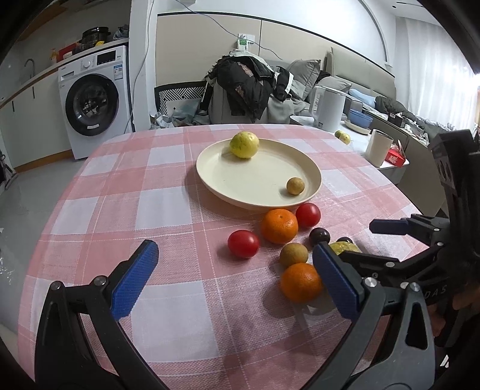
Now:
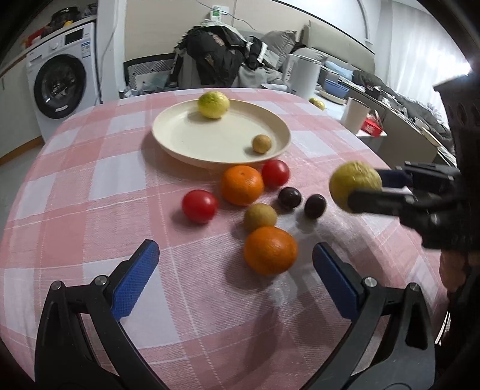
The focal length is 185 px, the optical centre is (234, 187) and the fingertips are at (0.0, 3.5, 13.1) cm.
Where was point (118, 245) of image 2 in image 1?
[166, 273]
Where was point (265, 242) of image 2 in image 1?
[298, 275]
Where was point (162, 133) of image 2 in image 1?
[204, 172]
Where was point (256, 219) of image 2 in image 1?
[291, 256]
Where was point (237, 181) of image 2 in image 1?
[276, 223]
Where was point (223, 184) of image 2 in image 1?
[263, 226]
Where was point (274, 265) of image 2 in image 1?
[305, 294]
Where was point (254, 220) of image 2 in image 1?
[289, 257]
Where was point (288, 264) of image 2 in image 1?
[317, 293]
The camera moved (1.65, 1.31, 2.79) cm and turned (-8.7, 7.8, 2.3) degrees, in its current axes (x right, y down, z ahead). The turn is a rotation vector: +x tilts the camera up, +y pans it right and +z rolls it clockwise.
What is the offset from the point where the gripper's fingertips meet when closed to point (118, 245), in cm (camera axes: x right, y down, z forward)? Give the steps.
Same point in image 1: (166, 273)
Lens distortion: too large to triangulate
Depth by eye ~ 13.4 cm
Right of the camera ~ -10.3 cm
Down from the camera ~ 5.1 cm
From the fingertips = (right, down, depth) - fingertips = (-10.3, 5.1, 13.4) - (0.0, 3.5, 13.1) = (-10.3, 1.6, 0.3) cm
Between the fingers? no
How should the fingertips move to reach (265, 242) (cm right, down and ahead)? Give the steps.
Same point in image 1: (298, 275)
Lens distortion: too large to triangulate
Depth by eye ~ 12.1 cm
Right of the camera ~ 2.1 cm
Down from the camera ~ 3.8 cm
From the fingertips = (right, down, depth) - fingertips = (2.1, 3.8, 12.1) - (0.0, 3.5, 13.1) = (2.1, 0.3, -1.0) cm
Between the fingers? maybe
